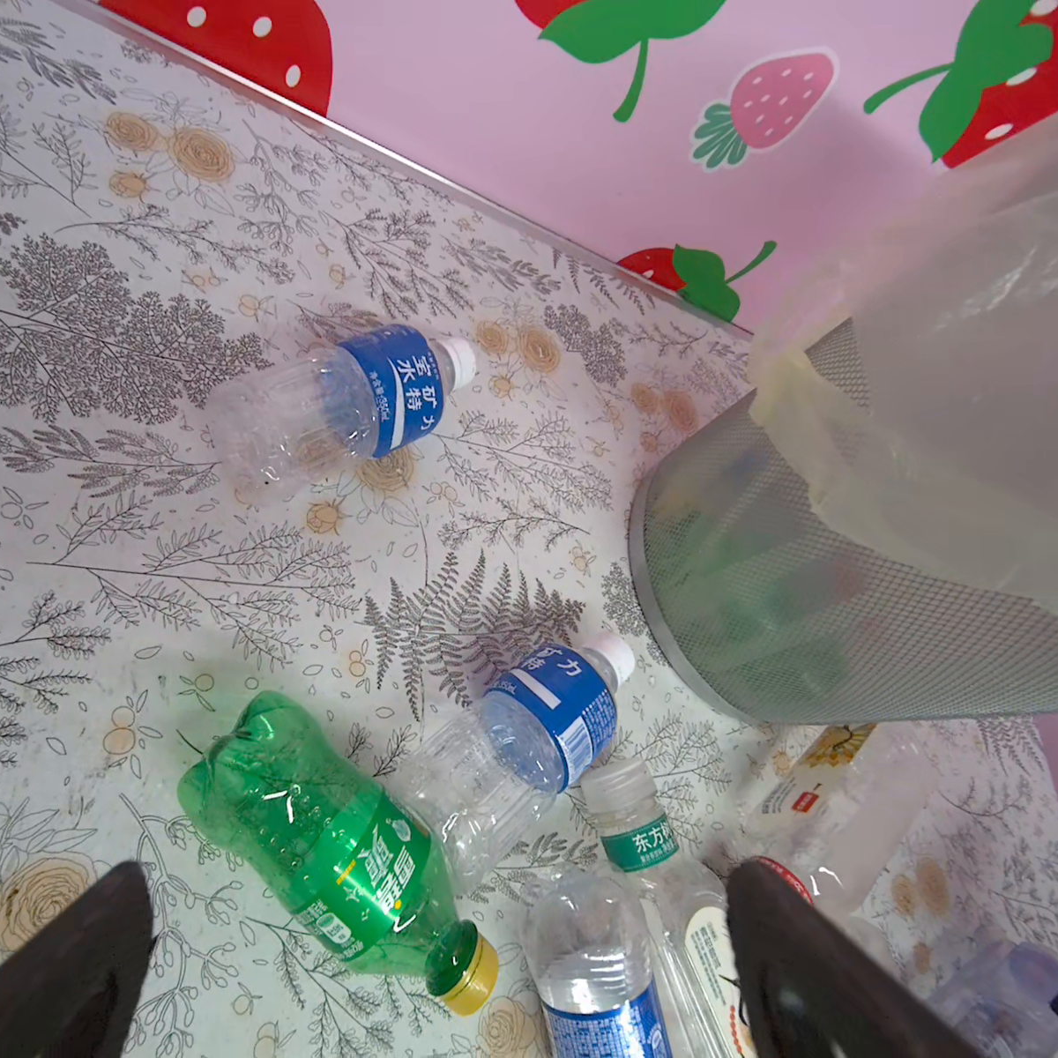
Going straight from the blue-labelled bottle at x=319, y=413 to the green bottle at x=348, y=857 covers 190mm.
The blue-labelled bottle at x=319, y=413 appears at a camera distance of 295mm.
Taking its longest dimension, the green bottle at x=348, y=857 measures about 163mm.
